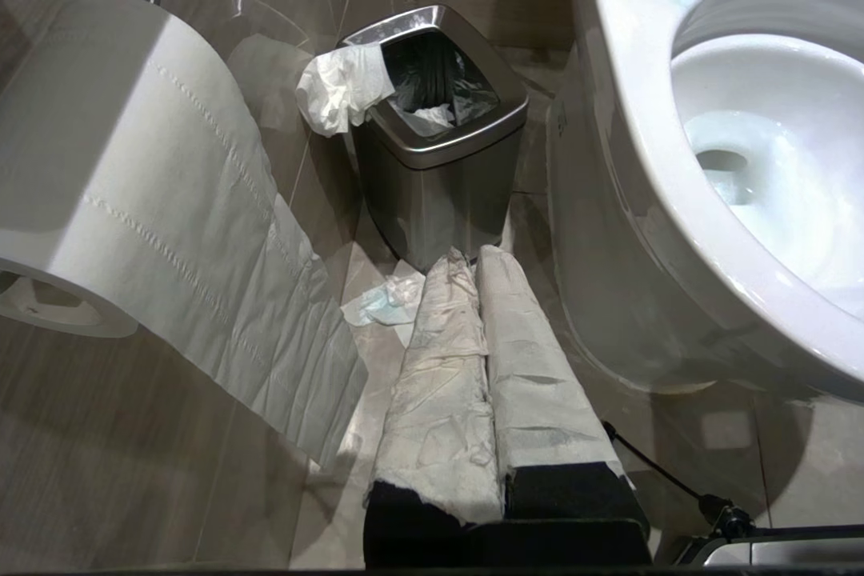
width of the tissue near (343, 82), in inches?
4.1
Give me the range from the camera to the tissue near (343, 82). In inches, please.
23.0
